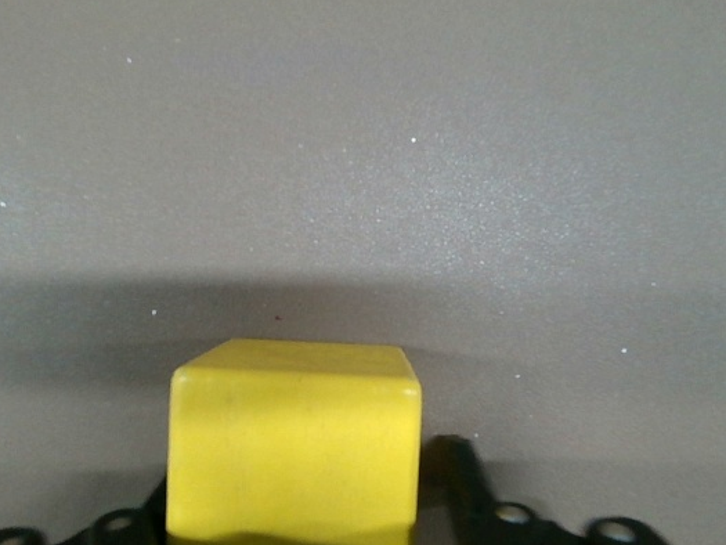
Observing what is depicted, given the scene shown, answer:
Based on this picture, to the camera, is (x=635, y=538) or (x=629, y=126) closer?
(x=635, y=538)

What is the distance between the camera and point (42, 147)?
149 mm

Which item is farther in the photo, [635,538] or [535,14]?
[535,14]

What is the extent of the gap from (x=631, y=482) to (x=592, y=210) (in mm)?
77

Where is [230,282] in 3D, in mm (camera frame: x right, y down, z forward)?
(-36, 3, 148)

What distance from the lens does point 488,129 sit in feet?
0.495

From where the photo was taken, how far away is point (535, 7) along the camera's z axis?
0.153m

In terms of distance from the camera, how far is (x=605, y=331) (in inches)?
5.84

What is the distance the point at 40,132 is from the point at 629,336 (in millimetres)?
173

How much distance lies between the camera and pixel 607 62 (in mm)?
152

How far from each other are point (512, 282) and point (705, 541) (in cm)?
9.2

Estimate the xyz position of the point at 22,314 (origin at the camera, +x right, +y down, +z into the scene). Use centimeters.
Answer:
(-9.3, 1.2, 14.6)

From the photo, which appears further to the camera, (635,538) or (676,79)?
(676,79)

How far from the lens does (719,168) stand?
15.1 centimetres

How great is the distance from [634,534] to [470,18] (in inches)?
5.30

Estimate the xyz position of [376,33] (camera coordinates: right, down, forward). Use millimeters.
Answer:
(4, -66, 152)

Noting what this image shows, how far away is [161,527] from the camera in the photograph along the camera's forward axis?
11.4 centimetres

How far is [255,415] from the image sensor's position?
104 millimetres

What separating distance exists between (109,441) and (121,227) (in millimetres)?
59

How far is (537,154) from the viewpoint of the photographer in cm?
15.1
